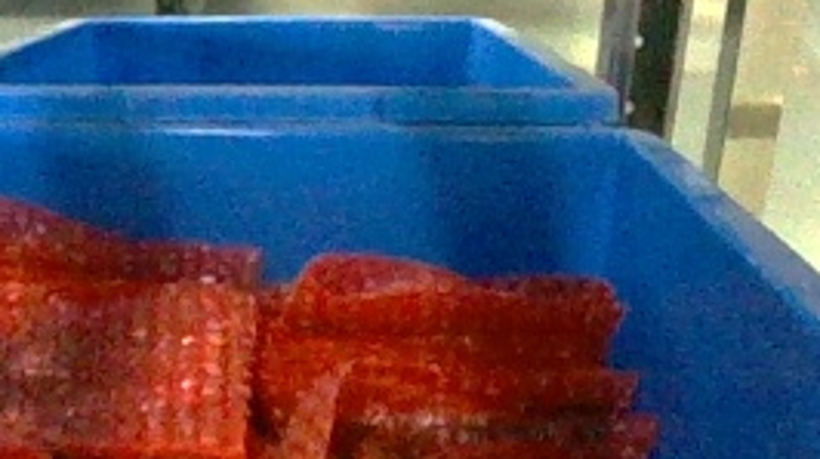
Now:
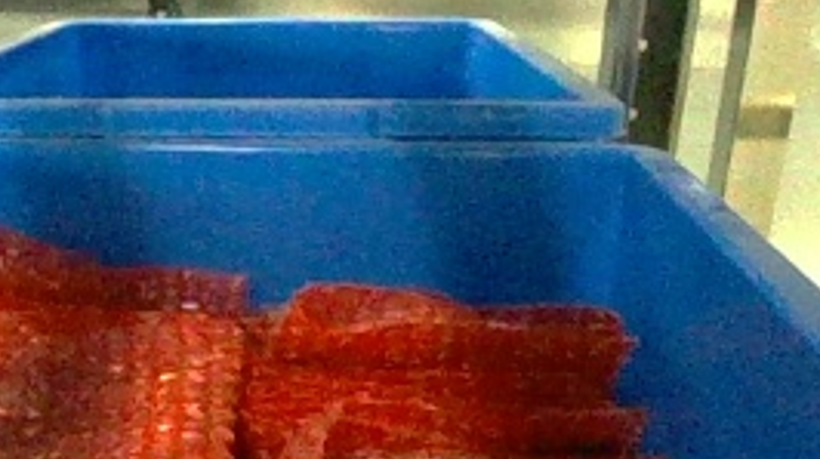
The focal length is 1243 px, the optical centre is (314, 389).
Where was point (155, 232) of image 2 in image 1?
[174, 211]
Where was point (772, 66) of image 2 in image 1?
[762, 66]
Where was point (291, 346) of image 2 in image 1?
[303, 313]
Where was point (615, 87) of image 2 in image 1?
[610, 78]
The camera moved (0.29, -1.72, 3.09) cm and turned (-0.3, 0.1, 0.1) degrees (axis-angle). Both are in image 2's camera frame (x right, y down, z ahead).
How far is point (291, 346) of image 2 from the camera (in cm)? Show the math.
In image 1: (303, 313)
Lens distortion: small
Without the rotation = (303, 313) rotated by (0.3, -0.1, -0.1) degrees = (301, 306)
Disparity in y = 306 − 346 = -40 px
Pixels from centre = 306 − 389 = -83 px
Depth = (focal length × move down − pixels from centre × move ahead) / disparity = (1243 × (-1.72) − (-83) × 3.09) / (-40) = (-2137.96 − (-256.47)) / (-40) = -1881.49 / (-40) = 47.0 cm
